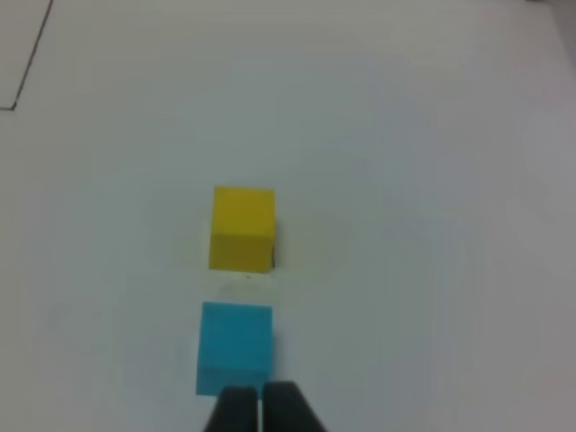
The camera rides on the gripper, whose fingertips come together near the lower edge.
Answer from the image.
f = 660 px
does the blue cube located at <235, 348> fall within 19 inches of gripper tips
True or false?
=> true
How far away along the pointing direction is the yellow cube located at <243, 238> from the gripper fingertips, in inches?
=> 10.9 inches
